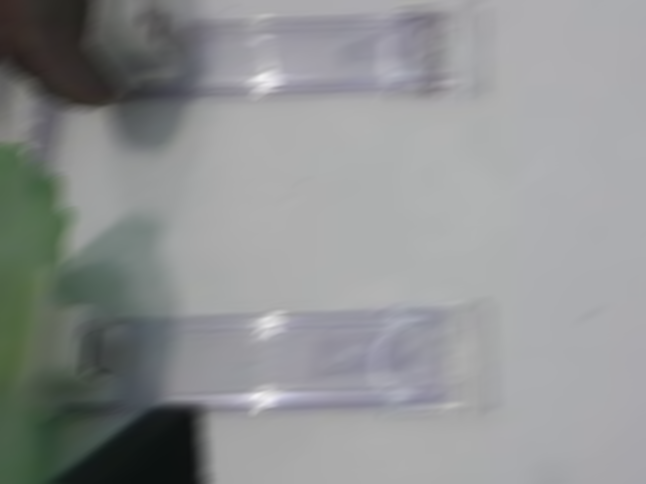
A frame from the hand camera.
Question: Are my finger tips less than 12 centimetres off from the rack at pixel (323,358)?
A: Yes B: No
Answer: B

